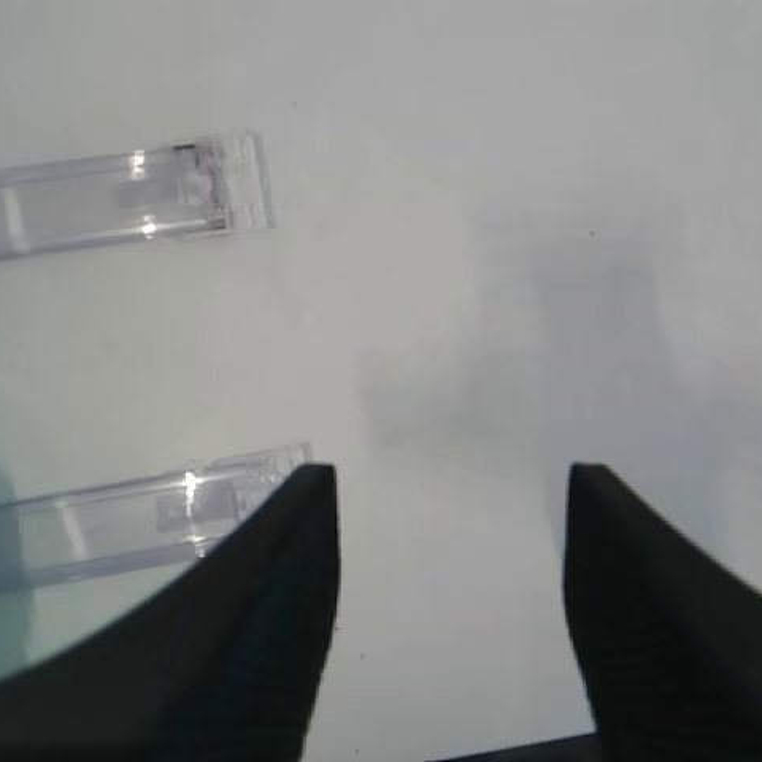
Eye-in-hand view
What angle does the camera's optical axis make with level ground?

Around 87°

